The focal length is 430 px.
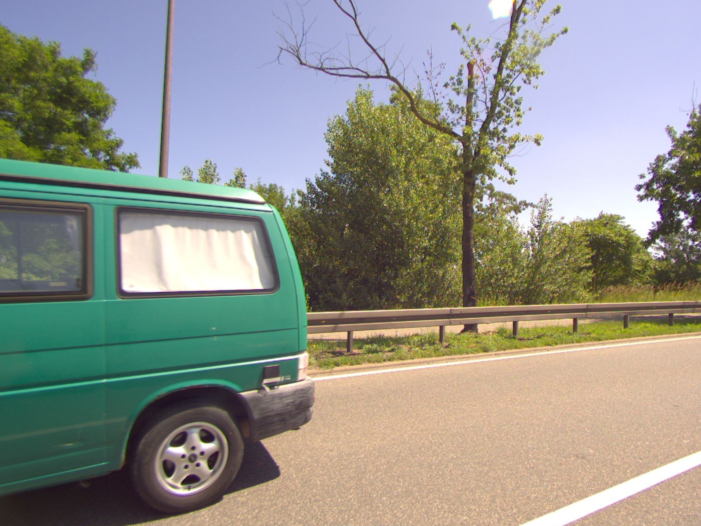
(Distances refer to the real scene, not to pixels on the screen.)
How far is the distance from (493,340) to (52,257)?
7.38 m

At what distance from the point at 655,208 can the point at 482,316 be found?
11.5 meters

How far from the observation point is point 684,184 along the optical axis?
46.4 ft

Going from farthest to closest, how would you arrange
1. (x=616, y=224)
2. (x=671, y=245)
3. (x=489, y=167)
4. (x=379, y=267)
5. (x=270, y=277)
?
1. (x=671, y=245)
2. (x=616, y=224)
3. (x=379, y=267)
4. (x=489, y=167)
5. (x=270, y=277)

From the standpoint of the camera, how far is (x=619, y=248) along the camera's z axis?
2626 cm

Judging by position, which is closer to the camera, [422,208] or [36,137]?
[422,208]

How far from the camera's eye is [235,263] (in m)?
2.89

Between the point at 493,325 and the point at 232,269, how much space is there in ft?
27.4

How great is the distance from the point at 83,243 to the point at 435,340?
6591 millimetres

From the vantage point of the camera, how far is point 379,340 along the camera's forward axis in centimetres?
830

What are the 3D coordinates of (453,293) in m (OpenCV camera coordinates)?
(3.62, 1.02, 15.07)

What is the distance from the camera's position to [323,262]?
324 cm

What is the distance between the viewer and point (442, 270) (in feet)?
48.0

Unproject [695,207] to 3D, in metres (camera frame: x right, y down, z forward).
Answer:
(13.39, -2.08, 16.29)

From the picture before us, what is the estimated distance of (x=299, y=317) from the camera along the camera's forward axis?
117 inches

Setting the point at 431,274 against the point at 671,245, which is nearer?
the point at 431,274

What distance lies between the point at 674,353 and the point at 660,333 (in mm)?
2919

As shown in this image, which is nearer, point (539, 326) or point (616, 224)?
point (539, 326)

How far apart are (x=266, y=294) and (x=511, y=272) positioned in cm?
1565

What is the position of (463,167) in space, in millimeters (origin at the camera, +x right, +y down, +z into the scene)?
(2446, -1990, 9307)

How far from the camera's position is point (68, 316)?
2.29 metres

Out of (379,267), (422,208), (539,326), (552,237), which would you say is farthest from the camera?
(552,237)

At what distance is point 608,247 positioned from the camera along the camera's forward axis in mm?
26532
